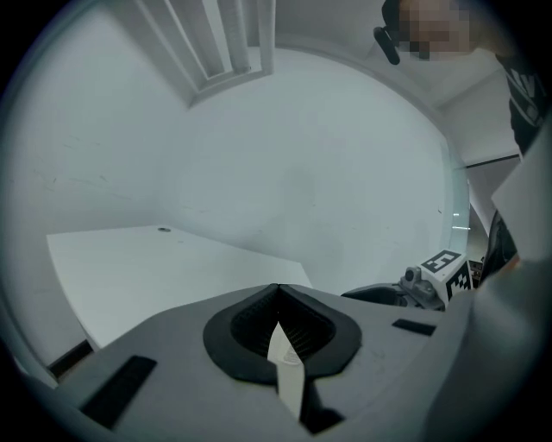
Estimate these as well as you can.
The spot at (x=332, y=252) — depth? Around 0.723 metres.
Would the spot at (x=362, y=205) be more than 1 metre from the camera in this shot? Write 1 for yes and 0 for no. 0
How far does the spot at (x=230, y=107) sit from the spot at (x=340, y=249)? My estimate is 1.152 metres.
